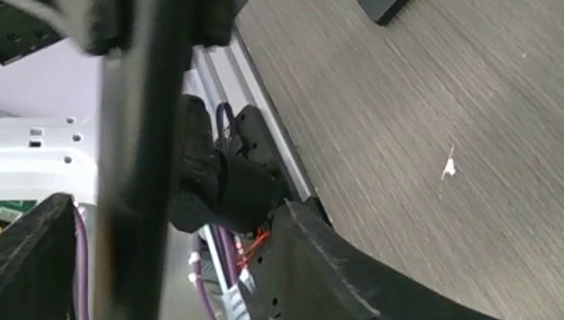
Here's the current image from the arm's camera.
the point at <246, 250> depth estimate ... 526 mm
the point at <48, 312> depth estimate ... 86 mm
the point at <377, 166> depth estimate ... 462 mm
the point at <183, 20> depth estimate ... 99 mm
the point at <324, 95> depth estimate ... 524 mm
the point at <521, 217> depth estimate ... 375 mm
